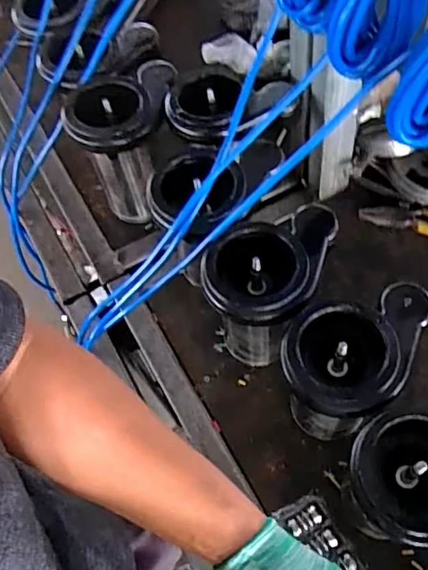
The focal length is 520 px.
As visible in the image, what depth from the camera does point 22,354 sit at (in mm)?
397

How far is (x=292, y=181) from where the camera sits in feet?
2.729

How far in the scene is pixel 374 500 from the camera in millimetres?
413

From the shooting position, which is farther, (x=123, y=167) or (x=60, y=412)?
(x=123, y=167)

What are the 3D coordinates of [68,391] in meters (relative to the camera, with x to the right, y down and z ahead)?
(-0.104, 0.082, 0.399)

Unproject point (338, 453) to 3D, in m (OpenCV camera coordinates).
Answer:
(0.156, 0.208, 0.604)

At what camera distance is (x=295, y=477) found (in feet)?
1.997

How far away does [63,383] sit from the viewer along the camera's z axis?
400mm

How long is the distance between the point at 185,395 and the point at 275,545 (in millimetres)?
330

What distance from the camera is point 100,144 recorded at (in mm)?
680

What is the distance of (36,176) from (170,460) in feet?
1.971

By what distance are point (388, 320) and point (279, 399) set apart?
0.209 meters

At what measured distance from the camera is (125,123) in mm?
692

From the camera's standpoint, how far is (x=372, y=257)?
0.743 metres

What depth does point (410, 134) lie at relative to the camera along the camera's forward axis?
0.412m

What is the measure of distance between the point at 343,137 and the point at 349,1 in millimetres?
337

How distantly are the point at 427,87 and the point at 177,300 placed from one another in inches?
18.65

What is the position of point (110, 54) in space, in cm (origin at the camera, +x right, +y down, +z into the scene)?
(-13.3, -31.3, 76.1)

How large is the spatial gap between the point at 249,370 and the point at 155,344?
0.136 metres

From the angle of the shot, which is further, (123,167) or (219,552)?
(123,167)
